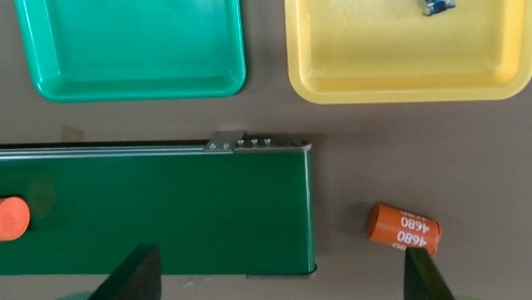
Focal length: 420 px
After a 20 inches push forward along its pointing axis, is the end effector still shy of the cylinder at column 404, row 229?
no

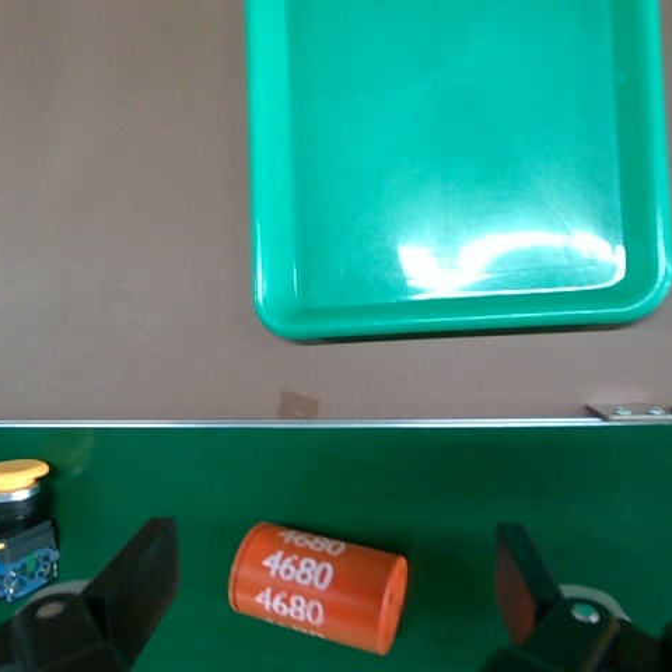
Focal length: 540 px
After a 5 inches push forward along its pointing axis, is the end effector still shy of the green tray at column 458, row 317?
yes

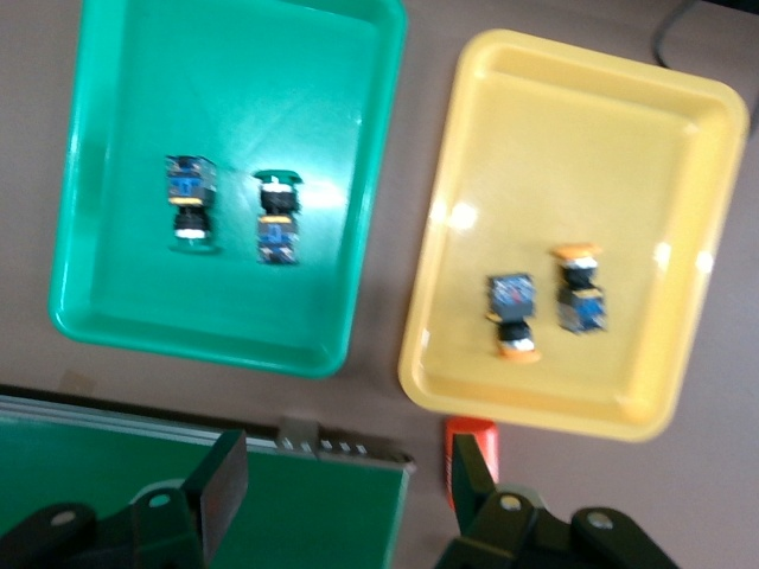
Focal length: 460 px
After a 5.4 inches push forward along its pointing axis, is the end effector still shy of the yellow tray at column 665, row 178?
yes

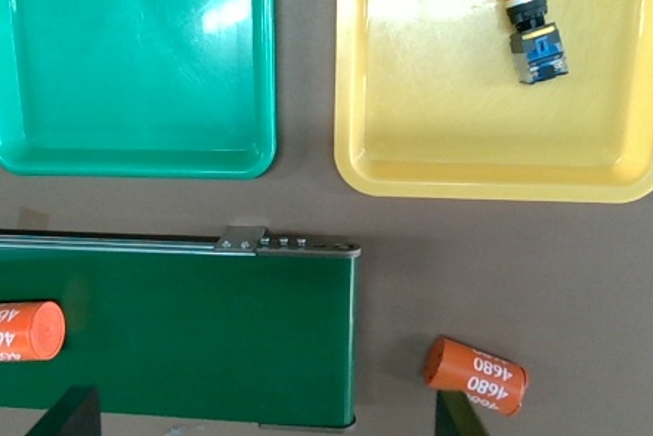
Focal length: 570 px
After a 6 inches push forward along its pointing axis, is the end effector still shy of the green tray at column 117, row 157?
yes

